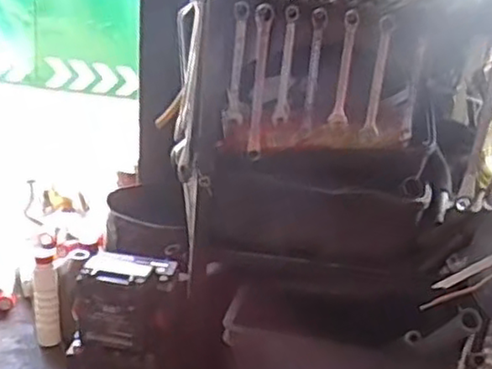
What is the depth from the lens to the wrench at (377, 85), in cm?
95.4
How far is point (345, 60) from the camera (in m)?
0.958
